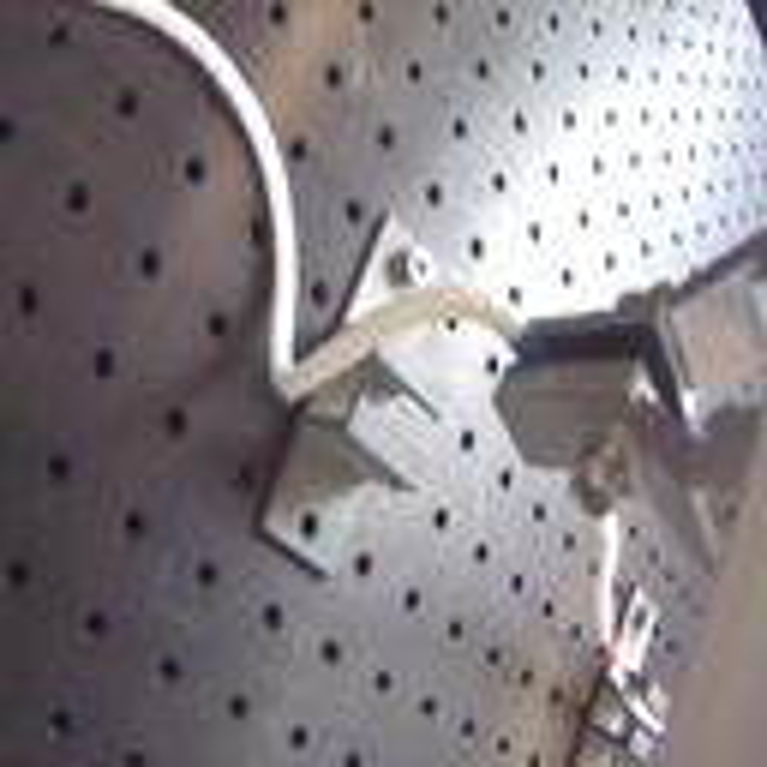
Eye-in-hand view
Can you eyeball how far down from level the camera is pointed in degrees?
55
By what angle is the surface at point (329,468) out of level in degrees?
3
